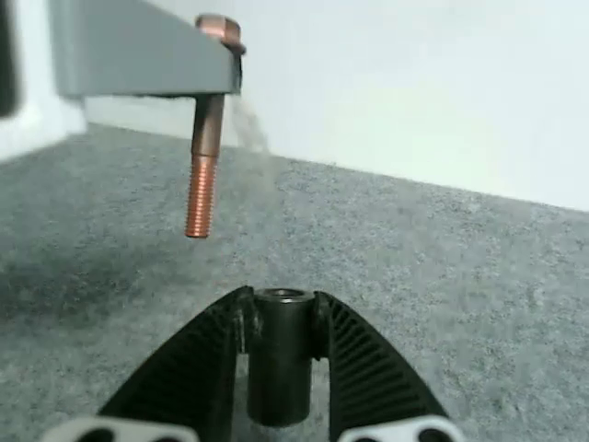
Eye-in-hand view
**Which one is more distant from the lens: the bolt at [204, 157] or point [278, 320]?**
The bolt at [204, 157], I'd say.

**I need the actual distance from the bolt at [204, 157] to the black sleeve at [281, 354], not the on-screen one.**
70 mm or so.

**is point [334, 85] behind the black sleeve at [281, 354] depth-wise**
yes

**Please compare point [113, 234] and point [21, 185] and say which is nearer to the camera.**
It's point [113, 234].

**distance from camera to point [543, 190]?**
The camera is 401 mm from point [543, 190].

**Looking at this photo, what's the depth of point [186, 250]?**
The depth is 341 mm.

